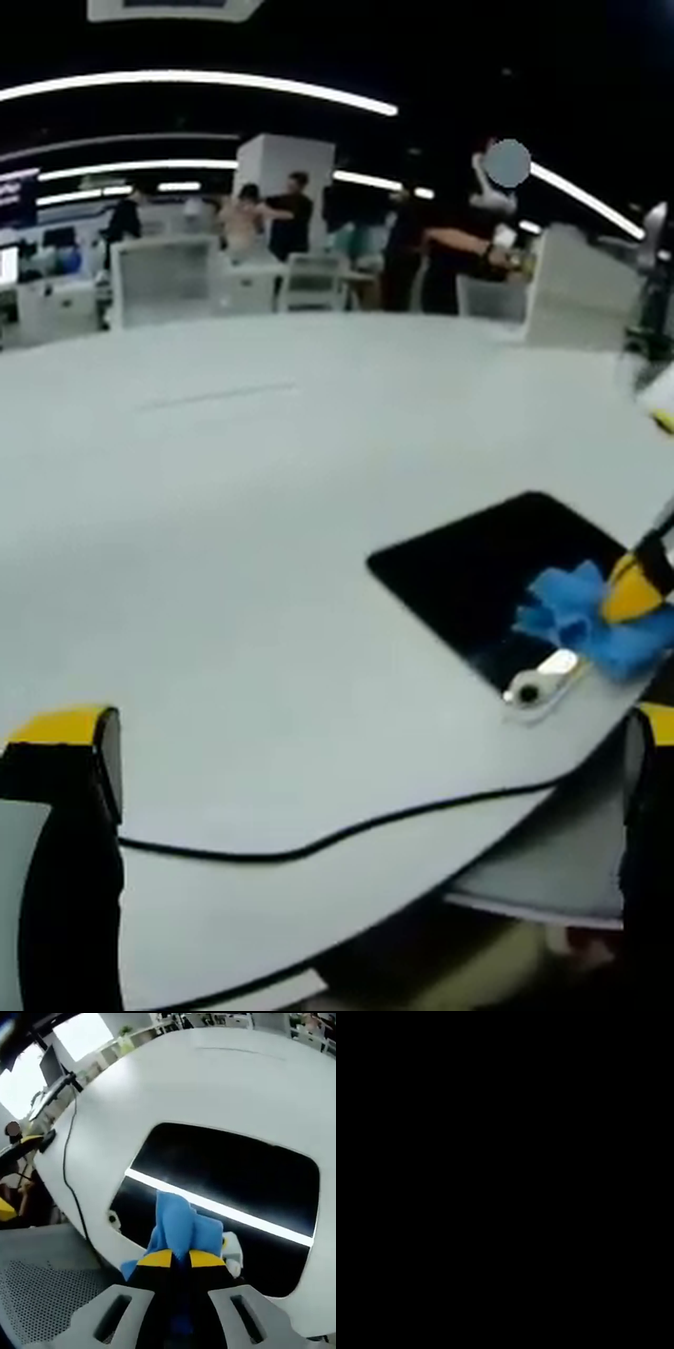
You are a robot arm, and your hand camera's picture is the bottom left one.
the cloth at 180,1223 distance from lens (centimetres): 11.1
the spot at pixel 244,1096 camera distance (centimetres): 18.3
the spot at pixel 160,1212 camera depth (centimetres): 12.4
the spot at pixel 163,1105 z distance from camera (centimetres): 22.6
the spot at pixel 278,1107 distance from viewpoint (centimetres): 15.6
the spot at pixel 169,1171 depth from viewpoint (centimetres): 16.5
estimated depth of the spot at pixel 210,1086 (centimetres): 21.4
